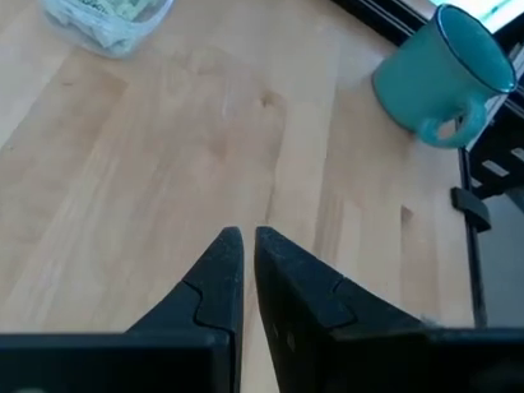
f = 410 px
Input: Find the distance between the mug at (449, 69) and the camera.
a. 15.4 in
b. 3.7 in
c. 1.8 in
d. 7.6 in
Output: a
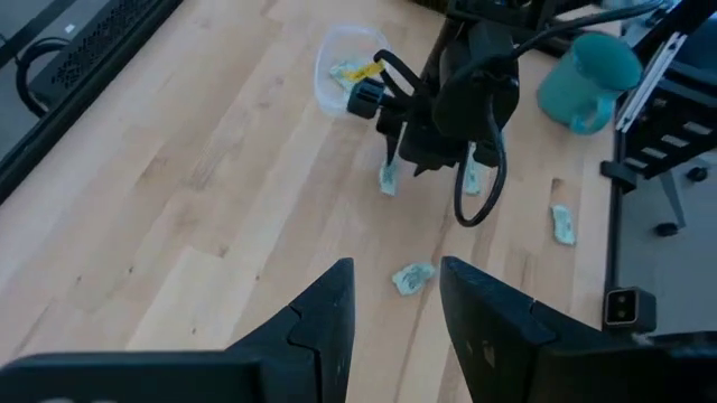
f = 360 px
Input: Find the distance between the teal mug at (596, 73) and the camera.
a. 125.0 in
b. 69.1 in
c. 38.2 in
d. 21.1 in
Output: d
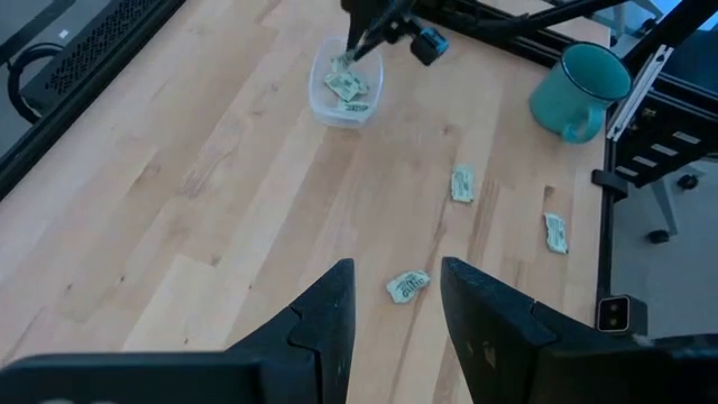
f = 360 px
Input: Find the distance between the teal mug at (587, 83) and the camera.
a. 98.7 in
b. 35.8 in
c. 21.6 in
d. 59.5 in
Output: c
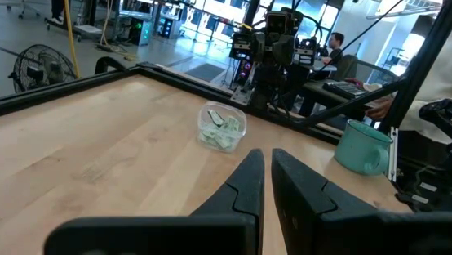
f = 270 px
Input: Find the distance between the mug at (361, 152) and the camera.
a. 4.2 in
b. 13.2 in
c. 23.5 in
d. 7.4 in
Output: c
